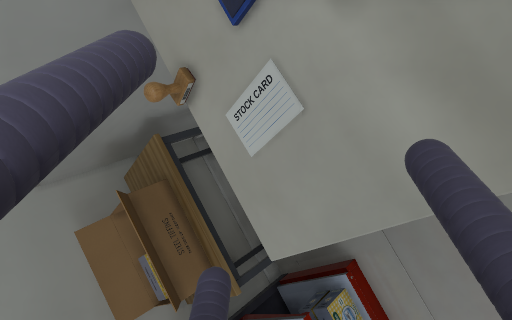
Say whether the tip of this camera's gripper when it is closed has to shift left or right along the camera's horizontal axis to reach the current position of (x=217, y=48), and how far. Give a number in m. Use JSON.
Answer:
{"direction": "left", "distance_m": 0.056}

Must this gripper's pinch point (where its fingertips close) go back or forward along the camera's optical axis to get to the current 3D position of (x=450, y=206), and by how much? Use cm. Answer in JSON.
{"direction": "back", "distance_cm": 4.5}

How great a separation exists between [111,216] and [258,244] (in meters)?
0.88

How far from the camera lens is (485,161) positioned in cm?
28.7

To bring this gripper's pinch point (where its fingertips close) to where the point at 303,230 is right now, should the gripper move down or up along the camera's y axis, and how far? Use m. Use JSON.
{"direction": "down", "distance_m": 0.093}

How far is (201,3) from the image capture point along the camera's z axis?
1.547 feet

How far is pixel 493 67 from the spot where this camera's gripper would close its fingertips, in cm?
23.6

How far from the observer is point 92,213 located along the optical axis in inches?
61.88

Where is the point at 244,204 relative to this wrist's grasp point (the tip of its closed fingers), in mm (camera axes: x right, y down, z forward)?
(-20, 67, 403)

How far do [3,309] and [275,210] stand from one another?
4.417 feet

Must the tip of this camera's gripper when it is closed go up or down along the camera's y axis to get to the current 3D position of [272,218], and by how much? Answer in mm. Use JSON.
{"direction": "down", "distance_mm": 83}

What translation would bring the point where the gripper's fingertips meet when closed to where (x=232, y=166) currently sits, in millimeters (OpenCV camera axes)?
(-39, 5, 395)

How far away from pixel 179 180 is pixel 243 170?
0.84 meters

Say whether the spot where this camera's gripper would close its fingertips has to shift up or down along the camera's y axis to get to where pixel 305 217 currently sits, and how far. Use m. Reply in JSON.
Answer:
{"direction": "down", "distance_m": 0.074}

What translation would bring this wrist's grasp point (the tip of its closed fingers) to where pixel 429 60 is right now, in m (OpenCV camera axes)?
(0.151, -0.092, 0.152)

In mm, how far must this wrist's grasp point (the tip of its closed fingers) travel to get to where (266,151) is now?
331

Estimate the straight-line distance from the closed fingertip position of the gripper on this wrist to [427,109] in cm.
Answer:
23.3

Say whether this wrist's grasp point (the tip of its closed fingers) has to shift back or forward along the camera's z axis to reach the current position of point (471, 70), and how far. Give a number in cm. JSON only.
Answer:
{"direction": "forward", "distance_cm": 13.3}

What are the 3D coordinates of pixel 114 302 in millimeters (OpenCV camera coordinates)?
(-581, 585, 1372)

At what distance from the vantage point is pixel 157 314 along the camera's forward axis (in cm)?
155.3
